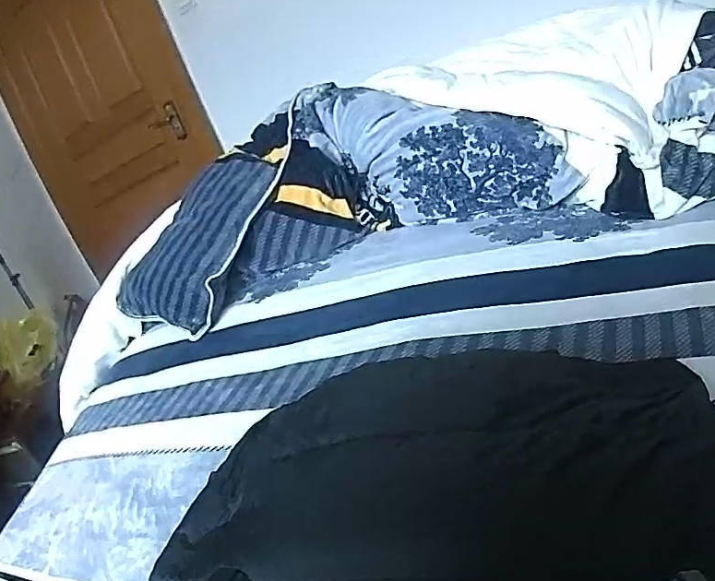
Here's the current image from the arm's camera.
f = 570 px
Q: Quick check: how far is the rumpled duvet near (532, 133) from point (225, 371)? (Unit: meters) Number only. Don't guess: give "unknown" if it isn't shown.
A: 0.69
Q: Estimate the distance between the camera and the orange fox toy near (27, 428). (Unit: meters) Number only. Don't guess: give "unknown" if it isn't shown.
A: unknown
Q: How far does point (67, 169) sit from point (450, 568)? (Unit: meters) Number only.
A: 2.78
